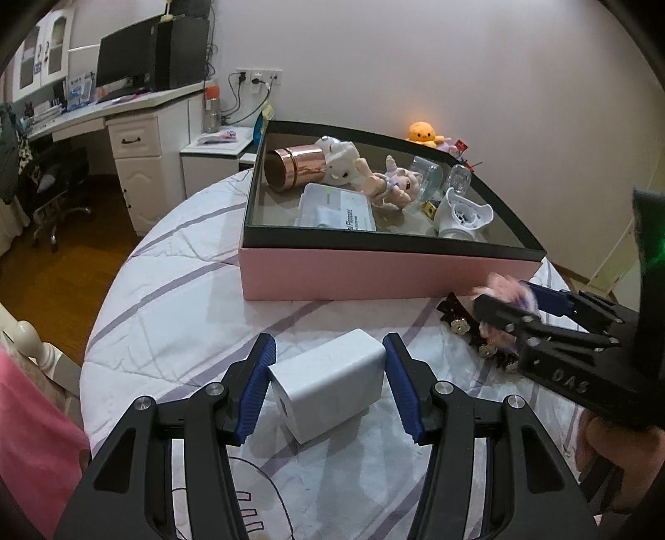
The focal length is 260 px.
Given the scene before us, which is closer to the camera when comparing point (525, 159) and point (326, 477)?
point (326, 477)

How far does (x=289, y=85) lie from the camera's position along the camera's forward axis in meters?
1.042

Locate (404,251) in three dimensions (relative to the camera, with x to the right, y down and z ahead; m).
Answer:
(0.049, -0.014, 0.156)

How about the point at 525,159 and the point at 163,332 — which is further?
the point at 525,159

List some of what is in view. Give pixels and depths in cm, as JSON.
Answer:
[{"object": "striped sheet", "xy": [175, 306], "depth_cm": 14.6}, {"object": "white charger", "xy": [329, 390], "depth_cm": 9.6}]

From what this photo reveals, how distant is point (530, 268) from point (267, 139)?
0.339 m

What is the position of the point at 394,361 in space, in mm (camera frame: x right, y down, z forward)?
(28, 36, 97)

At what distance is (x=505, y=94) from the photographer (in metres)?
0.899

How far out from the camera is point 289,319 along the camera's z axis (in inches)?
6.35

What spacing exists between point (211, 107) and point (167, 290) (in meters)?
1.291

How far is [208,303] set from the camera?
0.509ft

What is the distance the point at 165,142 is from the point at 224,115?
1.562ft

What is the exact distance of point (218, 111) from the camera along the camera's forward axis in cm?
105.7

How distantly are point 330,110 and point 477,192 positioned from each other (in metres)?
1.135

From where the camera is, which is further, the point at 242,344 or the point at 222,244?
the point at 222,244

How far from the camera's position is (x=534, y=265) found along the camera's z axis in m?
0.195

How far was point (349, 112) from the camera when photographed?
3.736ft

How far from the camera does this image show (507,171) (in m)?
1.234
